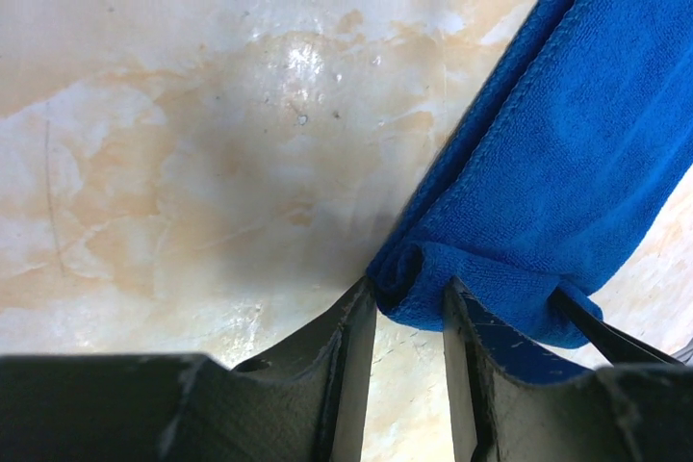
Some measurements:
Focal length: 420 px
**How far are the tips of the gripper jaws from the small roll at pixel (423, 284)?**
~0.7 cm

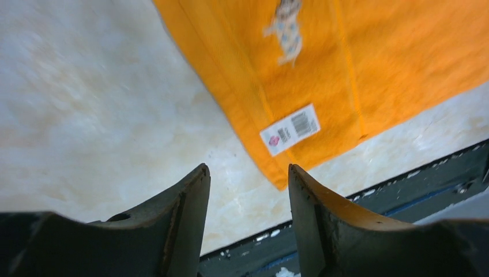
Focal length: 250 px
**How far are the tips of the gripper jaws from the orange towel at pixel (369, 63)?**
~12.9 cm

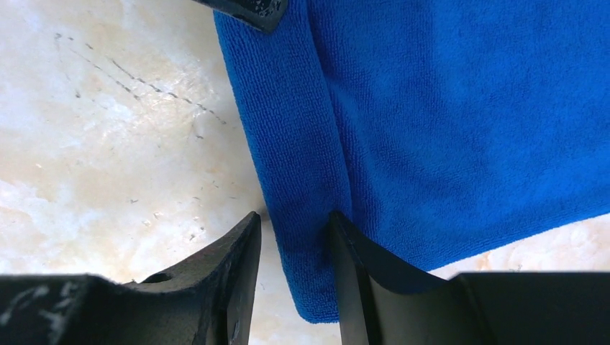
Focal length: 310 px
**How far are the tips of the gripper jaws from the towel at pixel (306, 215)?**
~1.5 cm

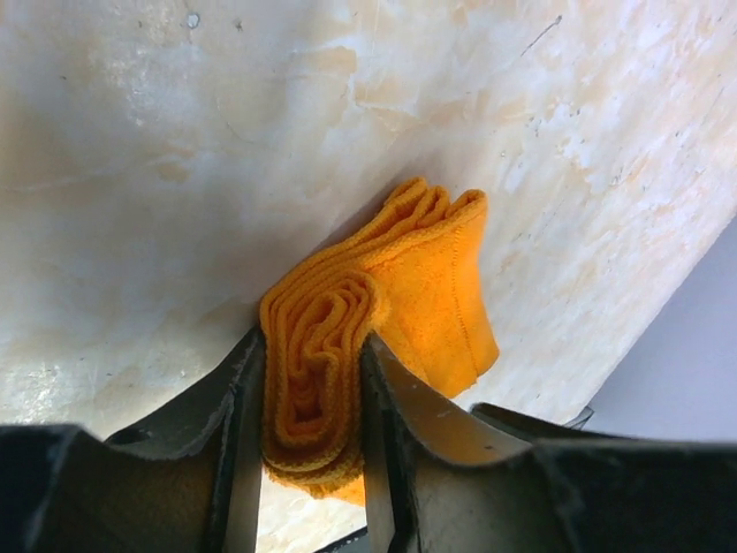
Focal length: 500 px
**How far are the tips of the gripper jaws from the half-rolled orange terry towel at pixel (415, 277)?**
~4.2 cm

